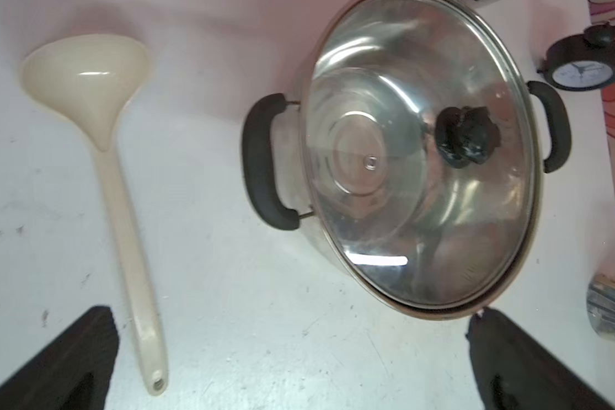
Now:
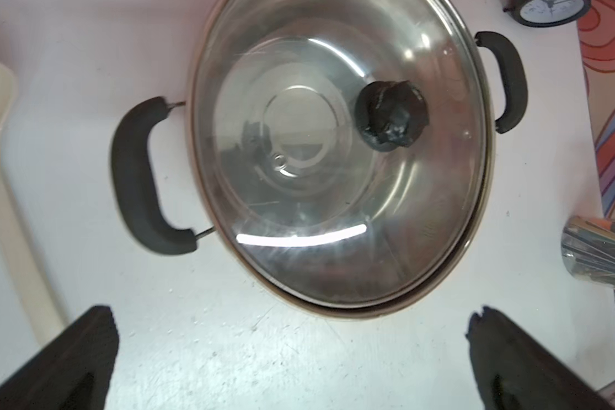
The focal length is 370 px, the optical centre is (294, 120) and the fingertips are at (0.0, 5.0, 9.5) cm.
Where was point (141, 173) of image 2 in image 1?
[265, 153]
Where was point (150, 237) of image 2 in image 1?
[267, 209]
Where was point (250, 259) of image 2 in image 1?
[338, 244]
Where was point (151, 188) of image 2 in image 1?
[271, 168]
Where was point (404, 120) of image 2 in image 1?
[481, 139]
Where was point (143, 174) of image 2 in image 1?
[266, 153]
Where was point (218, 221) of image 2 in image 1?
[316, 206]
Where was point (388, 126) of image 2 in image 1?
[467, 143]
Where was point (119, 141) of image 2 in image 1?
[251, 123]
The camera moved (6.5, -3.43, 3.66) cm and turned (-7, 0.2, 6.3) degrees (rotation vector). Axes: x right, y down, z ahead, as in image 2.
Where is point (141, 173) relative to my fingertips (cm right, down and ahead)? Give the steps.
Same point in image 1: (265, 153)
Lens distortion: small
Corrected for the turn = (265, 153) rotated by (7, -0.2, -6.3) degrees = (265, 111)
Parallax in x = 265 - 141 = 124 px
Pixels from centre = 265 - 294 = -29 px
Depth = (focal length * move right - pixels from centre * move ahead) / parallax = (370 * 6.5 - (-29) * 3.66) / 124 = (2405 - (-106.14)) / 124 = 2511.14 / 124 = 20.3 cm
Right of the camera ~ -8.4 cm
Down from the camera ~ 2.7 cm
From the fingertips = (right, down, depth) - fingertips = (-8.4, 2.7, 20.3) - (0.0, 5.0, 9.5) = (-8.4, -2.3, 10.8) cm
Between the fingers? no
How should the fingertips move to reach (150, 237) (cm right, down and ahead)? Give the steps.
Same point in image 1: (267, 209)
Lens distortion: small
Corrected for the turn = (267, 209) rotated by (7, -0.2, -6.3) degrees = (274, 165)
Parallax in x = 274 - 150 = 124 px
Pixels from centre = 274 - 294 = -20 px
Depth = (focal length * move right - pixels from centre * move ahead) / parallax = (370 * 6.5 - (-20) * 3.66) / 124 = (2405 - (-73.2)) / 124 = 2478.2 / 124 = 20.0 cm
Right of the camera ~ -7.8 cm
Down from the camera ~ 5.9 cm
From the fingertips = (right, down, depth) - fingertips = (-7.8, 5.9, 20.0) - (0.0, 5.0, 9.5) = (-7.8, 0.9, 10.5) cm
Between the fingers? no
